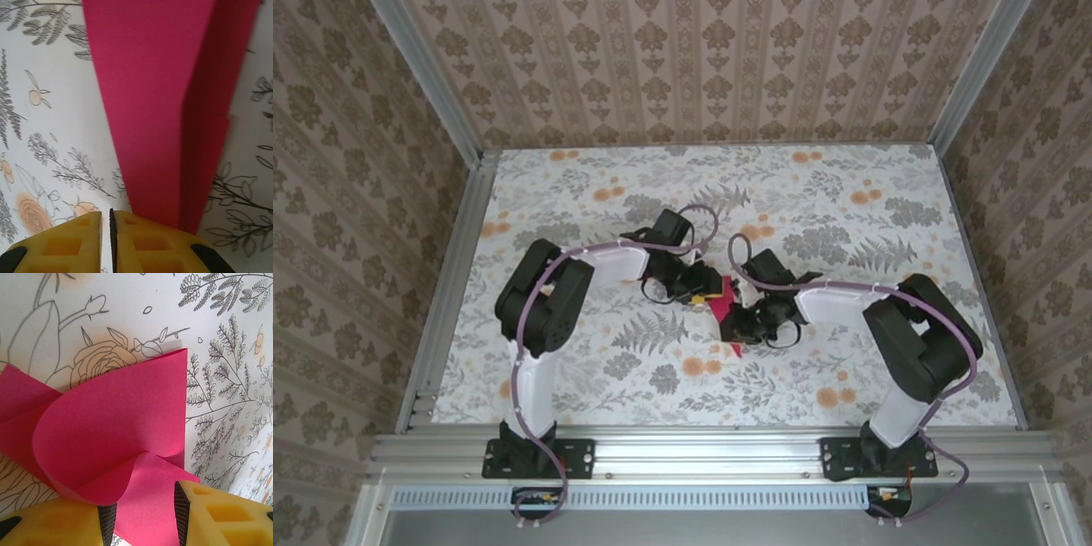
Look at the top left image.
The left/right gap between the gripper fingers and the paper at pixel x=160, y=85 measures 0.016m to the right.
